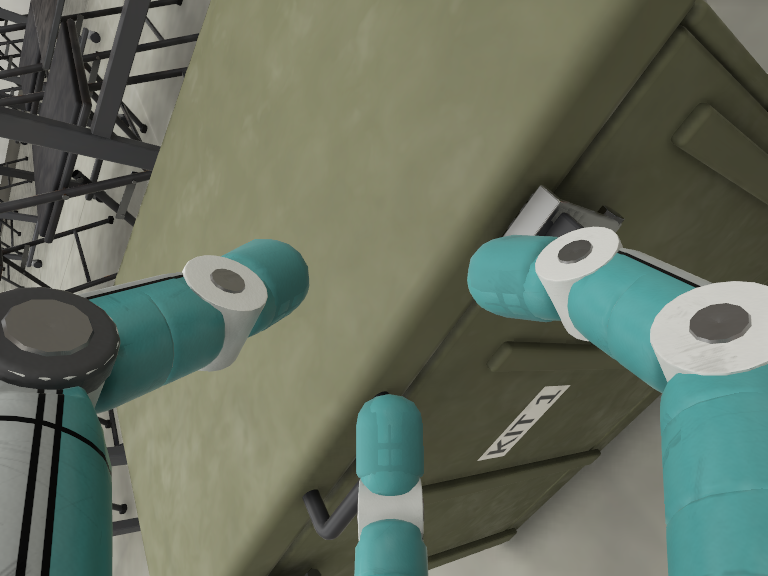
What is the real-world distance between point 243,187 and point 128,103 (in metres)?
2.395

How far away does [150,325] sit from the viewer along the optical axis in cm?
8.4

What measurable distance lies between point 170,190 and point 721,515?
0.590 metres

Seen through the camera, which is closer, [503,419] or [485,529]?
[503,419]

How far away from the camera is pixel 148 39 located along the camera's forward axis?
2321 mm

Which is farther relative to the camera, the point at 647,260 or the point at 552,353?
the point at 552,353

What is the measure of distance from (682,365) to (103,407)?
8.1 cm

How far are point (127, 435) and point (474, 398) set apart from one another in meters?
0.415

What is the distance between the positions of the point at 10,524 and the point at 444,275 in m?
0.237

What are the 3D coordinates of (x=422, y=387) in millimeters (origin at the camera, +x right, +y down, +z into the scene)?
(25, 64, 350)

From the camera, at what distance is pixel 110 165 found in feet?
8.551

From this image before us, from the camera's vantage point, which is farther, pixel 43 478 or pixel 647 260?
pixel 647 260

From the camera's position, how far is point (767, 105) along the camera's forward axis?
31.9 cm

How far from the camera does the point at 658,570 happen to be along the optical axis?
62.9 centimetres

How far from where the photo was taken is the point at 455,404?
39.1 centimetres

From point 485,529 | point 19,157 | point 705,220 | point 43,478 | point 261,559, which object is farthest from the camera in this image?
point 19,157

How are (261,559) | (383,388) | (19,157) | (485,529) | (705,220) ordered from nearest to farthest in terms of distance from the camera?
(383,388) → (705,220) → (261,559) → (485,529) → (19,157)

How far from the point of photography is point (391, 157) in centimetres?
30.7

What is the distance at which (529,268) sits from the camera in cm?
11.0

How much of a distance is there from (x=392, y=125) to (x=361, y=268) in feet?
0.272

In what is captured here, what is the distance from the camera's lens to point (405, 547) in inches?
5.09

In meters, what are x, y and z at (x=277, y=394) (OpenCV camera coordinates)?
(-0.073, 0.073, 0.376)

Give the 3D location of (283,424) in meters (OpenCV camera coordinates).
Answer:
(-0.068, 0.092, 0.367)
